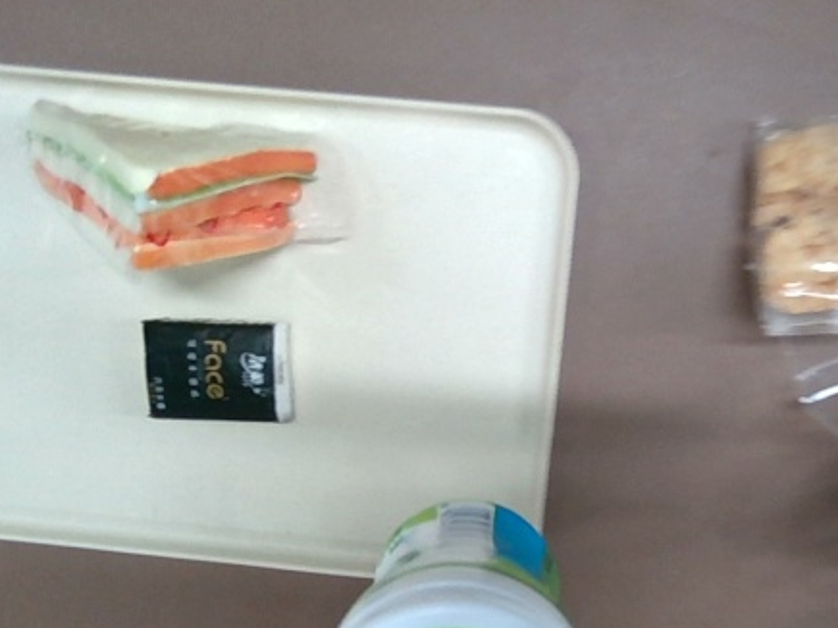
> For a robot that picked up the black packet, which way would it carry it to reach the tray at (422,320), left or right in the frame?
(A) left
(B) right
(B)
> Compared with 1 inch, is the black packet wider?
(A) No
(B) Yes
(B)
